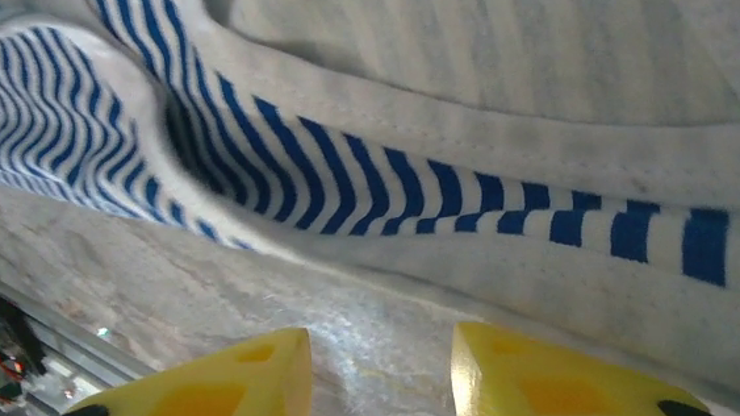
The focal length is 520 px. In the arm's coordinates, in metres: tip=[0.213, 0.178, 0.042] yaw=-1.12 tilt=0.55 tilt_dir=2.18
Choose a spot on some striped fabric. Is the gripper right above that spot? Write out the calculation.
Striped fabric: pixel (42, 128)
Spot straight below the gripper: (414, 303)
Gap right in the picture ≈ -0.155 m
Gap up in the picture ≈ -0.004 m
Picture right, in the arm's axes = (cos(yaw), sin(yaw)) = (cos(-1.12), sin(-1.12)) = (0.436, -0.900)
Picture up, in the arm's axes = (-sin(yaw), cos(yaw)) = (0.900, 0.436)
Move = gap right × picture right + gap up × picture up = -0.155 × (0.436, -0.900) + (-0.004) × (0.900, 0.436) = (-0.071, 0.138) m
Target = tip + move = (0.213, 0.178) + (-0.071, 0.138) = (0.142, 0.316) m
Distance to move = √((-0.071)² + 0.138²) = 0.155 m
Lined up (within 0.02 m)? 0.155 ≥ 0.02, so no
